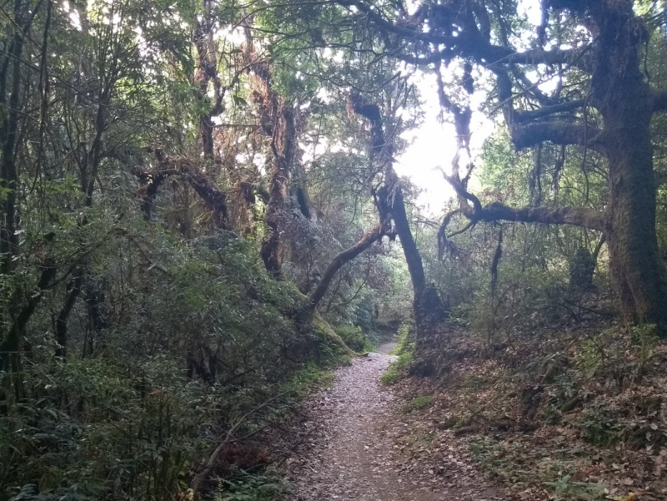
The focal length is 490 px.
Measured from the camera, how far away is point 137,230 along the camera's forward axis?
7.02 m

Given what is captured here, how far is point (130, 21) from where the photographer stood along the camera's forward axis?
7.32m

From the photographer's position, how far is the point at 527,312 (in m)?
12.0

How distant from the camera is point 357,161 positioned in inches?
650

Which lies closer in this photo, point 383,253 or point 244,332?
point 244,332

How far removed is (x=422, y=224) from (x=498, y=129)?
20.0 feet

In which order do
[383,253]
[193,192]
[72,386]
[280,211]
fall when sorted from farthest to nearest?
[383,253] > [280,211] > [193,192] > [72,386]

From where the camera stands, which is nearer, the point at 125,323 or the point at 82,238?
the point at 82,238

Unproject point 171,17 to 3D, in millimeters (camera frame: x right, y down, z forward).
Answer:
(-2564, -3671, 7715)

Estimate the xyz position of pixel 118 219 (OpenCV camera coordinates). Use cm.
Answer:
(-299, -44, 680)

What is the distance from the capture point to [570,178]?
13984mm

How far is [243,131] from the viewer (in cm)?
1661

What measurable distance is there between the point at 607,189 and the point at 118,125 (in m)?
11.5

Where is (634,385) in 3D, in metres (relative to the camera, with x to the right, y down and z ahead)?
(4.24, 1.90, 6.88)

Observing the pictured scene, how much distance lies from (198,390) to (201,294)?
163cm

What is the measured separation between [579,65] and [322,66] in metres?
6.21

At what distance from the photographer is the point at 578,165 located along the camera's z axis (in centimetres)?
1327

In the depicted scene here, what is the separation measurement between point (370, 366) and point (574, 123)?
415 inches

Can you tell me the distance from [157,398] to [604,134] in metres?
9.12

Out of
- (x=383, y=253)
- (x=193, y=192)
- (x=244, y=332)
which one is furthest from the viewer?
(x=383, y=253)

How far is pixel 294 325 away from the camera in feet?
51.6

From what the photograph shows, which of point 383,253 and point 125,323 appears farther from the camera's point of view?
point 383,253

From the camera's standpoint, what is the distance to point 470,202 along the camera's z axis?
1425cm
